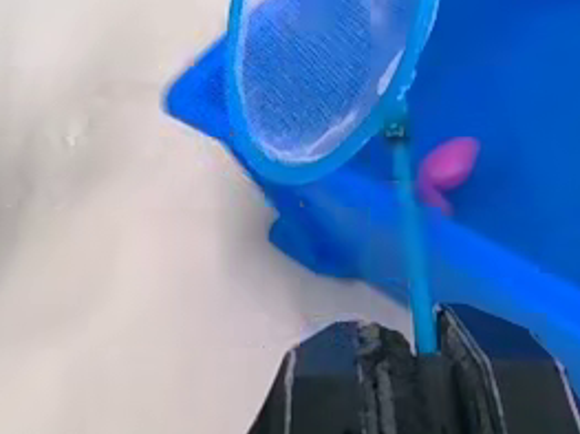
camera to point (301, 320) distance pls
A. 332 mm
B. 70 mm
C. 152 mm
A. 332 mm
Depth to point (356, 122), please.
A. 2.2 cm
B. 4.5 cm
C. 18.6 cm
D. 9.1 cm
C. 18.6 cm
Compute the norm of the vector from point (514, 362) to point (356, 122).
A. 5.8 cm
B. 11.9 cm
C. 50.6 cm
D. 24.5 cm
B. 11.9 cm
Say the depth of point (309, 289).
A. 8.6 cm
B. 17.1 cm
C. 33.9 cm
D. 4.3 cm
C. 33.9 cm
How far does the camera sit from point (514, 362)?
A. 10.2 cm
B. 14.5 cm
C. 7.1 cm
C. 7.1 cm
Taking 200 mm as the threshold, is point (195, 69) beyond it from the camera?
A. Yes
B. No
A. Yes
